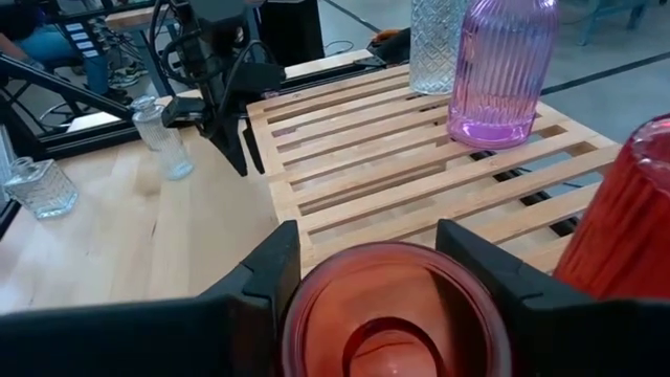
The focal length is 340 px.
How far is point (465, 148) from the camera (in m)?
0.269
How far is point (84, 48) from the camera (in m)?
1.827
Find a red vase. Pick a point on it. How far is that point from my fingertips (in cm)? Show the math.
Where the fingertips would meet: at (367, 244), depth: about 10.9 cm
Red vase: at (396, 314), depth: about 6.5 cm
Ahead = object depth - fingertip depth = 6.5 - 10.9 = -4.4 cm
Right of the fingertips: about 0.1 cm
Down from the fingertips: about 0.6 cm
Straight-line distance = sqrt(ahead^2 + right^2 + down^2) = sqrt((-4.4)^2 + 0.1^2 + 0.6^2) = 4.4 cm
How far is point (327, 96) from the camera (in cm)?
36.3
